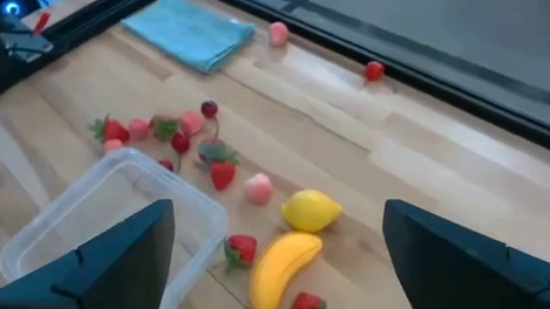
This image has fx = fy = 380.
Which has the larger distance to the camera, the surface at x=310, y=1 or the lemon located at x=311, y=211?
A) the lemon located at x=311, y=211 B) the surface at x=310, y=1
B)

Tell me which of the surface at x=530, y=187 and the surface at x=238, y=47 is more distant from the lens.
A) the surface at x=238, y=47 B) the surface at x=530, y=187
A)

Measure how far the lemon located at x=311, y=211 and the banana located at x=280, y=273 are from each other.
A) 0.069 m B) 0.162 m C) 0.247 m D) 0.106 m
A)

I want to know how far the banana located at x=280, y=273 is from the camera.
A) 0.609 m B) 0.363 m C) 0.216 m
B)

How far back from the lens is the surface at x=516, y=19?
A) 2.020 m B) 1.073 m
A)

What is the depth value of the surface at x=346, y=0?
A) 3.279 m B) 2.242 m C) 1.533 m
B)

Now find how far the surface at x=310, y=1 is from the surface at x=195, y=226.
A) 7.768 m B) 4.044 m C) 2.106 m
C)

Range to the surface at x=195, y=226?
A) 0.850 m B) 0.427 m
B)

